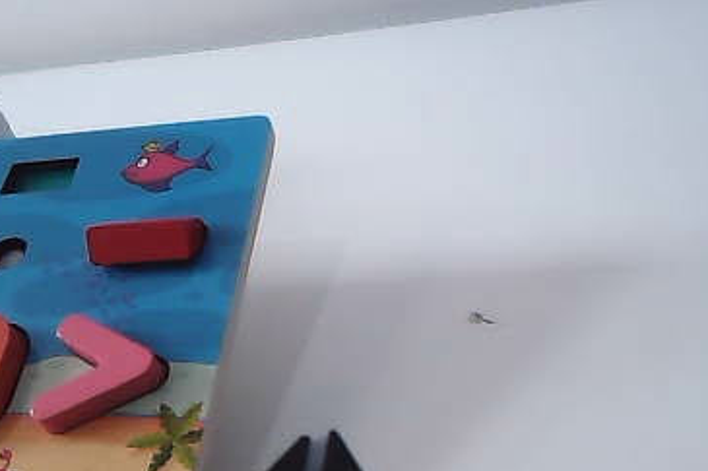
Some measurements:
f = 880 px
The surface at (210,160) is 5.9 centimetres above the work surface.
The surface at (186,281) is 4.4 centimetres above the work surface.
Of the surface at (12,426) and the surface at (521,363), the surface at (12,426) is higher.
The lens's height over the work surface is 17.5 centimetres.
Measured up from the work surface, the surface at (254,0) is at 1.8 centimetres.
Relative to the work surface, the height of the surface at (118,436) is 2.9 centimetres.
